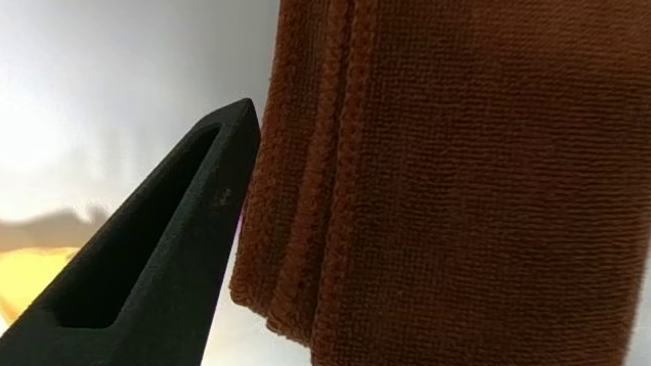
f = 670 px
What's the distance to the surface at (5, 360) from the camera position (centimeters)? Around 8.1cm.
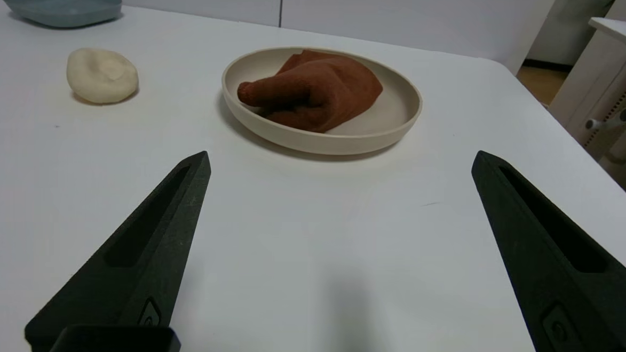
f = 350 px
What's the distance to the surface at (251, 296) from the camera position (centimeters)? Around 20.4cm.
